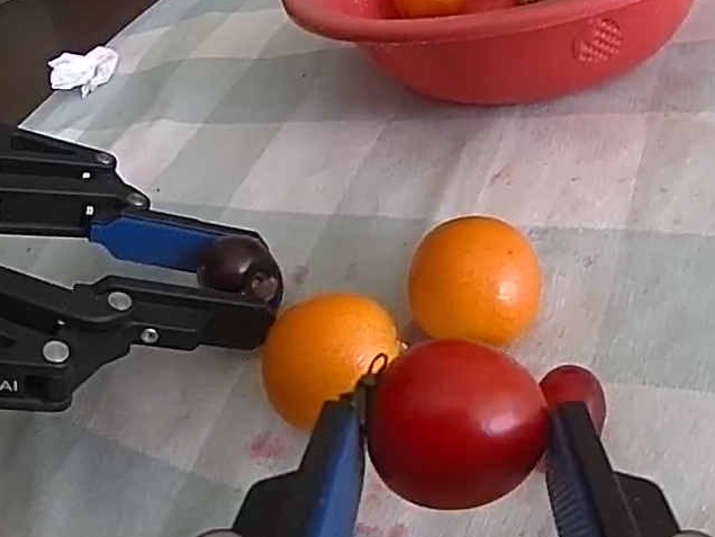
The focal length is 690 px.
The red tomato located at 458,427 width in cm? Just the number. 3.1
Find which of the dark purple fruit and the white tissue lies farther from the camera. white tissue
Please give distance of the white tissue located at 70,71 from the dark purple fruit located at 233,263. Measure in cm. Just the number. 28.2
